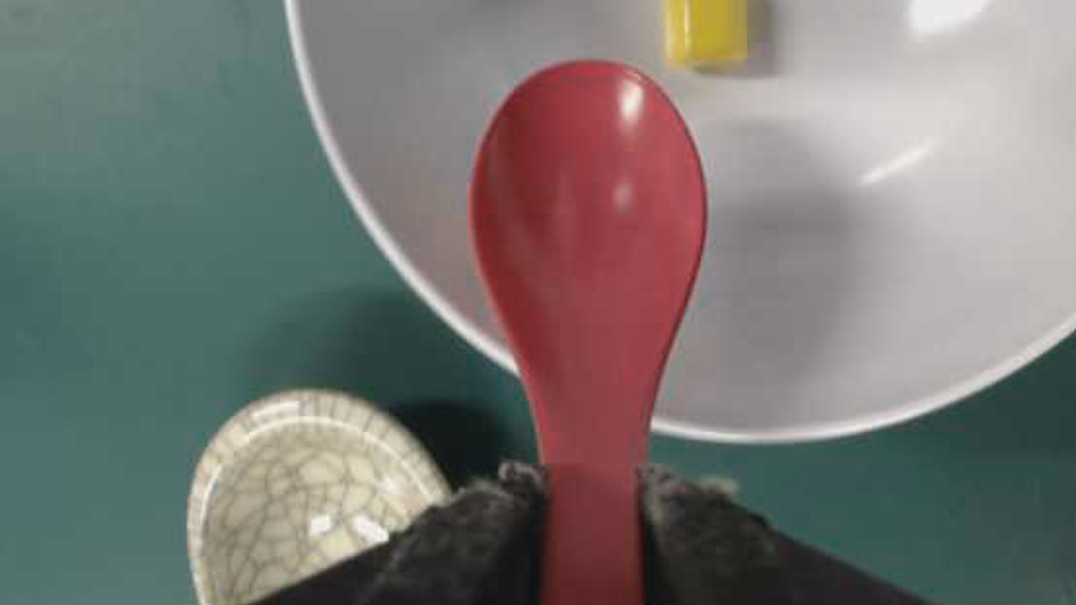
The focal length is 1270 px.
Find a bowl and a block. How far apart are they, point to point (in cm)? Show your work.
Bowl: at (934, 257), depth ≈ 23.8 cm
Block: at (705, 20), depth ≈ 25.0 cm
Offset across the image ≈ 6.5 cm
Depth offset = 25.0 − 23.8 = 1.2 cm
Straight-line distance = √(offset across the image² + depth offset²) = √(6.5² + 1.2²) = 6.6 cm
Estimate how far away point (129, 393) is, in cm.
31.4
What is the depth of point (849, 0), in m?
0.256
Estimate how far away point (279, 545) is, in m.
0.299
